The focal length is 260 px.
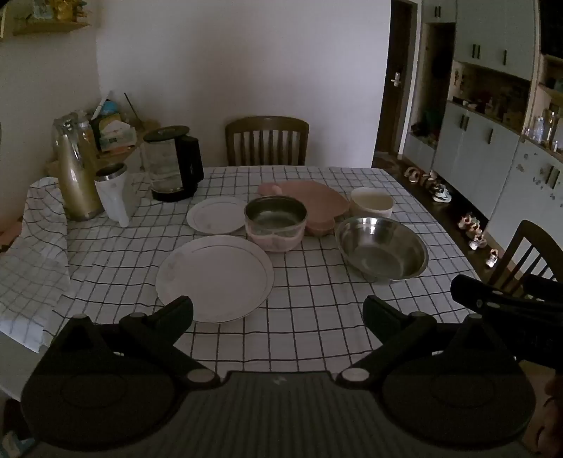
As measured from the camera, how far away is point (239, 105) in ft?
4.242

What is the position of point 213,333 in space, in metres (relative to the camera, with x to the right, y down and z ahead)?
(-0.099, 0.149, 0.372)

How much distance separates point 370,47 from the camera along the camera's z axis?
1.122m

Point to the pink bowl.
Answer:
[275, 223]

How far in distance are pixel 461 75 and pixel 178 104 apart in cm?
265.4

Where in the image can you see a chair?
(267, 140)

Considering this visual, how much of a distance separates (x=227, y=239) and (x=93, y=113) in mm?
1175

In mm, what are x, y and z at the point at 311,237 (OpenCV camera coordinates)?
(70, 5, 566)

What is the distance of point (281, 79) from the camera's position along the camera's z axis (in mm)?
1224

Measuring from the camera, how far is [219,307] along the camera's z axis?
0.405m

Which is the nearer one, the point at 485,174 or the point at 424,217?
the point at 424,217

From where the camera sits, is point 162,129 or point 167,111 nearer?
point 162,129

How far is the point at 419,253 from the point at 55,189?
41.01 inches

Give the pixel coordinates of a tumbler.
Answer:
(112, 194)

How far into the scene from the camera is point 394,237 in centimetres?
52.5

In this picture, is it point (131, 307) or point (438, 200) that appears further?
point (438, 200)

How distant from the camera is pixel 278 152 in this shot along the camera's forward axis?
1462 millimetres

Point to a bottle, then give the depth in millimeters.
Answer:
(75, 175), 521 millimeters

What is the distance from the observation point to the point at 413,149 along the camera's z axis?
2804 mm

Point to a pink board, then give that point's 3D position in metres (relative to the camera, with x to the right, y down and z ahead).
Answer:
[316, 200], at (0.096, -0.086, 0.654)

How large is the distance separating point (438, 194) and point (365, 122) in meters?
1.398

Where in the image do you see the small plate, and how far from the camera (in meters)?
(216,215), 0.623 meters

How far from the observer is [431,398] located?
0.044 meters
